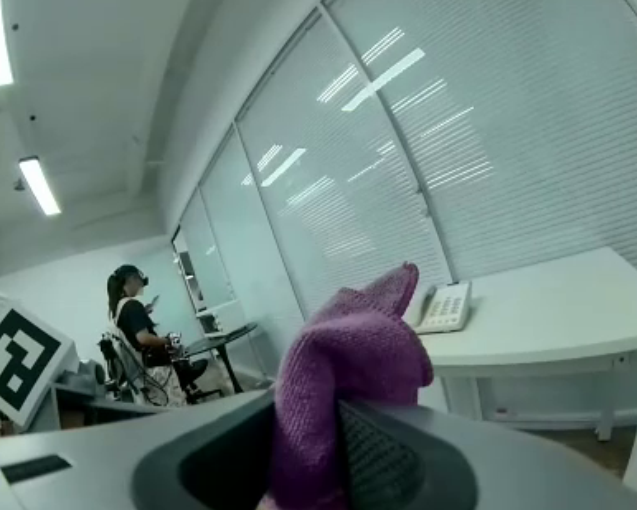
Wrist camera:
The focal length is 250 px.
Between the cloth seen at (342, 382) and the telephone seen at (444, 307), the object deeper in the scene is the telephone.
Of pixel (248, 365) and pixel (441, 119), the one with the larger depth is pixel (248, 365).
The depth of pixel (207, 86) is 2.06 m.
